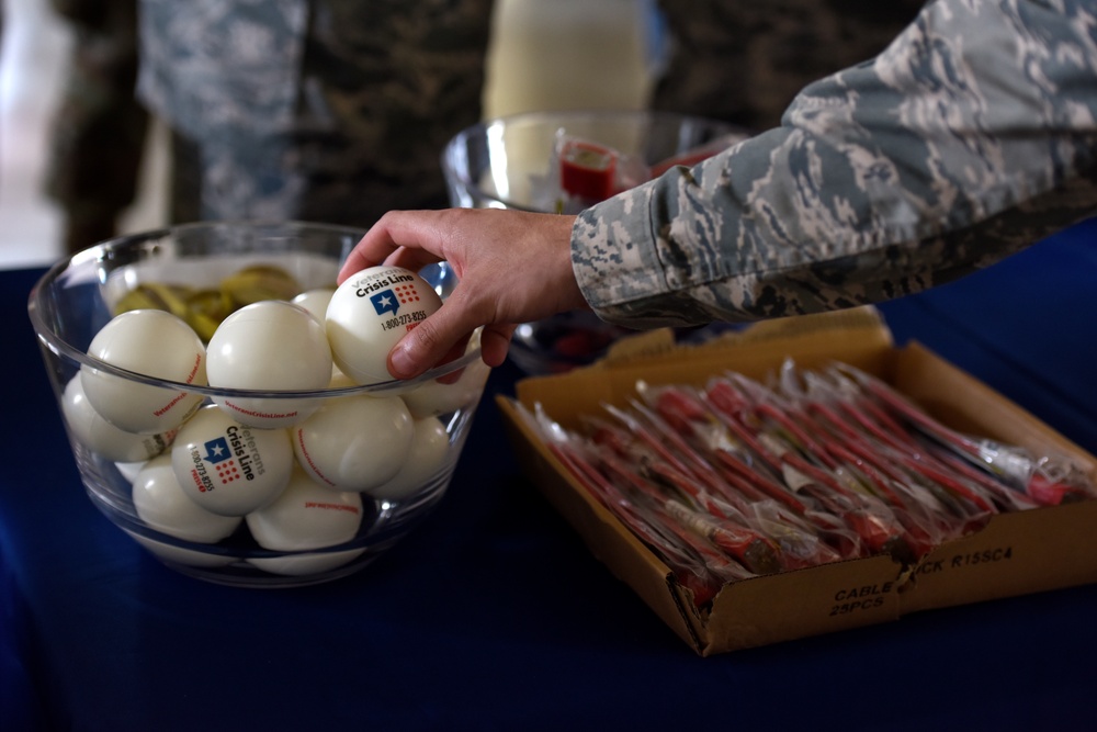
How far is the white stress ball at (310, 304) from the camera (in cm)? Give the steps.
Opposite edges: (291, 301), (330, 301)
True size ≈ 3.4 cm
Size in the image = 330 − 291 = 39 px
Focal length ≈ 1040 px
Depth = focal length × true size ÷ size in the image = 1040 × 3.4 ÷ 39 = 90.7 cm
